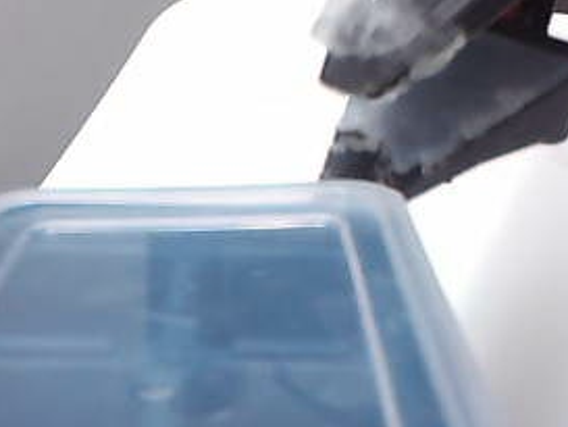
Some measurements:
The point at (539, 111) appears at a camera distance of 22.0 cm.
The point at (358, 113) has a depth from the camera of 20.4 cm.
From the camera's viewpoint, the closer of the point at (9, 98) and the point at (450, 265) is the point at (450, 265).
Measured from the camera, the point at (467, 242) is 40.3 cm away.
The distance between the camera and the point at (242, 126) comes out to 48.9 cm.
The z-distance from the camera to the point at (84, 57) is 96.2 cm.
